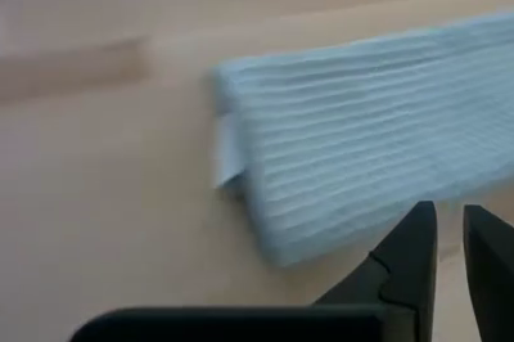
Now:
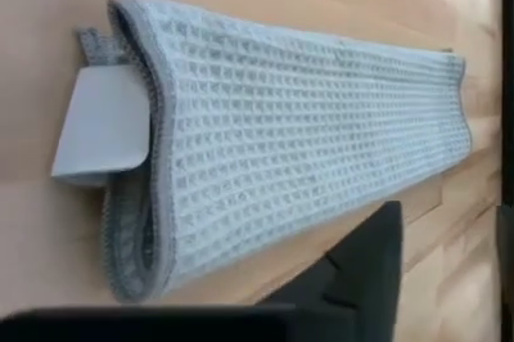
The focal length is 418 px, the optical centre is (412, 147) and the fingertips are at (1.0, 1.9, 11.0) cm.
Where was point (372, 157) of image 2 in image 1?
out of view
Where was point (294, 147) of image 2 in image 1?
[401, 133]
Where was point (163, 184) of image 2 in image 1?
[255, 181]
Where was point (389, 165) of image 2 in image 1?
out of view
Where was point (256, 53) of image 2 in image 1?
[334, 67]
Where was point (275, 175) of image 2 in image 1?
[382, 161]
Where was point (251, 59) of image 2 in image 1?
[330, 74]
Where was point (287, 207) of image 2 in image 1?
[400, 186]
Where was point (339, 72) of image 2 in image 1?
[447, 53]
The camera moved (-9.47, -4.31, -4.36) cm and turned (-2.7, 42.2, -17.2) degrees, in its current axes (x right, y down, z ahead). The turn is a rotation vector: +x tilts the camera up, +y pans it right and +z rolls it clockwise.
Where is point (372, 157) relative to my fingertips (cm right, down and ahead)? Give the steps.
Match in image 1: out of view, so can't triangulate
Depth by eye ≈ 28.6 cm
Right of the camera = (x − centre x) × depth ÷ focal length = (372 − 412) × 28.6 ÷ 418 = -2.7 cm
Down from the camera = (y − centre y) × depth ÷ focal length = (157 − 147) × 28.6 ÷ 418 = 0.7 cm
Offset = (right, down, depth) − fingertips = (-2.7, 0.7, 28.6) − (1.0, 1.9, 11.0) = (-3.7, -1.2, 17.6) cm
Between the fingers? no
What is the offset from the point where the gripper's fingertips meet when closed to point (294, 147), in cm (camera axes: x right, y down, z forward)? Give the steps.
Match in image 1: (401, 133)
Lens distortion: small
Without the rotation = (401, 133) rotated by (2.7, -42.2, 17.2) degrees = (30, 40)
Disparity in x = 30 − 294 = -264 px
Pixels from centre = 30 − 412 = -382 px
Depth = (focal length × move right − pixels from centre × move ahead) ÷ disparity = (418 × (-9.47) − (-382) × (-4.36)) ÷ (-264) = (-3958.46 − 1665.52) ÷ (-264) = -5623.98 ÷ (-264) = 21.3 cm
Right of the camera = (x − centre x) × depth ÷ focal length = (294 − 412) × 21.3 ÷ 418 = -6.0 cm
Down from the camera = (y − centre y) × depth ÷ focal length = (147 − 147) × 21.3 ÷ 418 = 0.0 cm
Offset = (right, down, depth) − fingertips = (-6.0, 0.0, 21.3) − (1.0, 1.9, 11.0) = (-7.0, -1.9, 10.3) cm
Between the fingers? no
